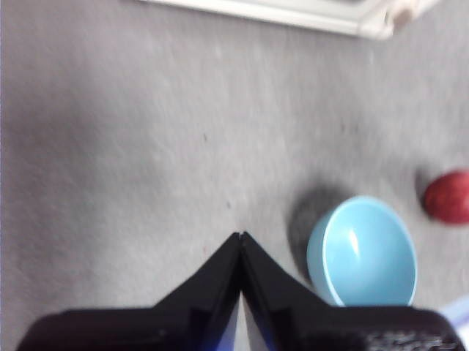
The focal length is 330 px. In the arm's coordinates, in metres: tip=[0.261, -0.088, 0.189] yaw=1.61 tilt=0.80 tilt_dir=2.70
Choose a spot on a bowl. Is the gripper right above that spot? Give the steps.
Bowl: at (360, 252)
Where the gripper would land: (150, 276)
Gap right in the image: about 0.230 m
Gap up in the image: about 0.027 m
Image right, in the arm's axes = (cos(yaw), sin(yaw)) = (cos(1.61), sin(1.61)) = (-0.039, 0.999)
Image up, in the arm's axes = (-sin(yaw), cos(yaw)) = (-0.999, -0.039)
Move = gap right * image right + gap up * image up = 0.230 * (-0.039, 0.999) + 0.027 * (-0.999, -0.039) = (-0.036, 0.229) m
Target = tip + move = (0.261, -0.088) + (-0.036, 0.229) = (0.225, 0.141) m
Distance to move = sqrt((-0.036)^2 + 0.229^2) = 0.232 m
Lined up (within 0.02 m)? 0.232 >= 0.02, so no
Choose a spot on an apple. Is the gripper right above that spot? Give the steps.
Apple: at (447, 195)
Where the gripper would land: (150, 276)
Gap right in the image: about 0.351 m
Gap up in the image: about 0.098 m
Image right, in the arm's axes = (cos(yaw), sin(yaw)) = (cos(1.61), sin(1.61)) = (-0.039, 0.999)
Image up, in the arm's axes = (-sin(yaw), cos(yaw)) = (-0.999, -0.039)
Move = gap right * image right + gap up * image up = 0.351 * (-0.039, 0.999) + 0.098 * (-0.999, -0.039) = (-0.112, 0.347) m
Target = tip + move = (0.261, -0.088) + (-0.112, 0.347) = (0.149, 0.259) m
Distance to move = sqrt((-0.112)^2 + 0.347^2) = 0.365 m
Lined up (within 0.02 m)? 0.365 >= 0.02, so no
